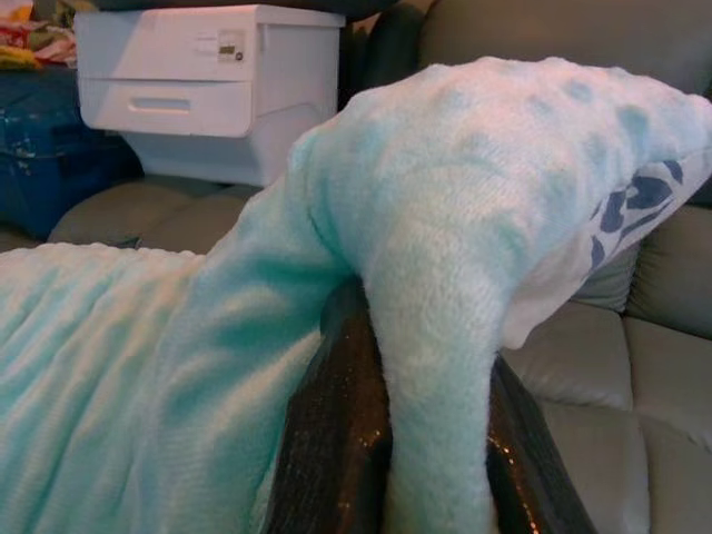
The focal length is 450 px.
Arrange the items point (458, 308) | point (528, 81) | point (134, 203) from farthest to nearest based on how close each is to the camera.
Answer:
point (134, 203) > point (528, 81) > point (458, 308)

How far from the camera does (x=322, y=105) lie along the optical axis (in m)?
1.002

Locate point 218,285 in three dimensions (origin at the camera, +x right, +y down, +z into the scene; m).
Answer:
(-0.032, 0.005, 0.105)

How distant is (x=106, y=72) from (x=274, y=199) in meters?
0.897

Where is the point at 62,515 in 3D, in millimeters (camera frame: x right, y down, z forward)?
(-70, 60, 109)

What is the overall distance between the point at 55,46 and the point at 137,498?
4.926 feet

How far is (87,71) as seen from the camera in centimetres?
83.7

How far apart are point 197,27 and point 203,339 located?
2.567ft

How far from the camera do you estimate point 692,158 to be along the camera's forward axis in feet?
0.390

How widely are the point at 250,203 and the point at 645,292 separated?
100.2 centimetres

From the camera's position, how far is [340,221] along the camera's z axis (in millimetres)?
92

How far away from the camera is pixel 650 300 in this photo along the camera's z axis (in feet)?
2.954

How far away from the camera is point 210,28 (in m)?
0.724

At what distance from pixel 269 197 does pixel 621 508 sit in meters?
0.602

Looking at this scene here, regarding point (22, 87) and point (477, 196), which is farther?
point (22, 87)

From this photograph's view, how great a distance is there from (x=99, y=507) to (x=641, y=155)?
15.2 centimetres

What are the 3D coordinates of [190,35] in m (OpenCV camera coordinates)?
(-0.269, -0.375, 0.739)

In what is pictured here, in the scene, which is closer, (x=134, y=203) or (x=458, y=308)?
(x=458, y=308)

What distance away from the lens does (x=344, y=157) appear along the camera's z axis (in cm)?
9.5

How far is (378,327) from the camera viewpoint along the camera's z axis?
0.067 m

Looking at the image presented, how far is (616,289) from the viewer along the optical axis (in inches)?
36.39

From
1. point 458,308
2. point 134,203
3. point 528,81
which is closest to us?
point 458,308
